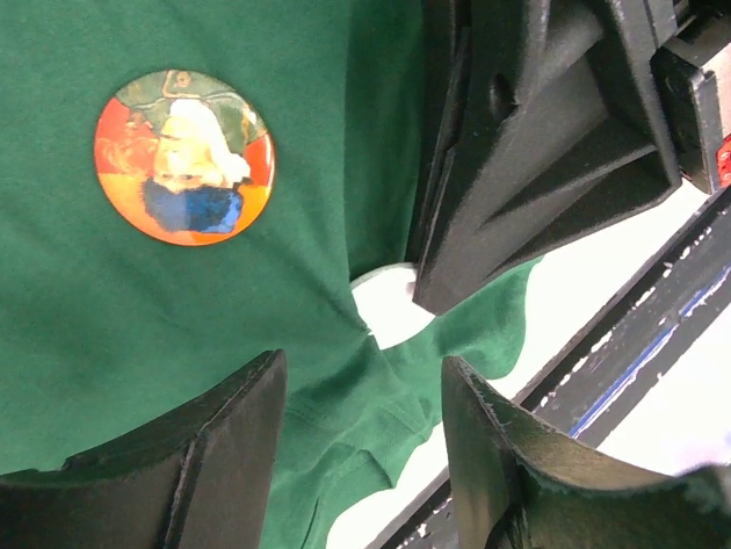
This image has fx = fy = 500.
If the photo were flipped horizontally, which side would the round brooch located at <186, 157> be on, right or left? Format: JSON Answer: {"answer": "right"}
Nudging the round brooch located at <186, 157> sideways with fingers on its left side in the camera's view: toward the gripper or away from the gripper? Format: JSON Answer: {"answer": "toward the gripper"}
